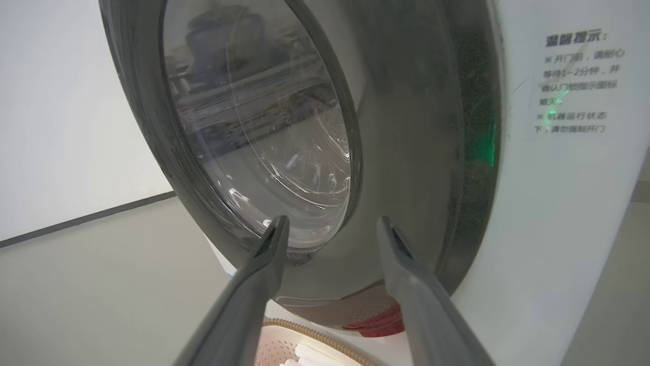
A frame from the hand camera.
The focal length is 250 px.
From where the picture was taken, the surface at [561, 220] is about sixteen centimetres away.
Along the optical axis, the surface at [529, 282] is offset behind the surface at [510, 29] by six centimetres.
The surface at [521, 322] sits twenty-two centimetres from the camera.
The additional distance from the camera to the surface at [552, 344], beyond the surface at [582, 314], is three centimetres.
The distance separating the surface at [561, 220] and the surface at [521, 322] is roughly twelve centimetres.
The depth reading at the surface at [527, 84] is fourteen centimetres.
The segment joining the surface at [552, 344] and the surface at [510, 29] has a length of twenty-six centimetres.
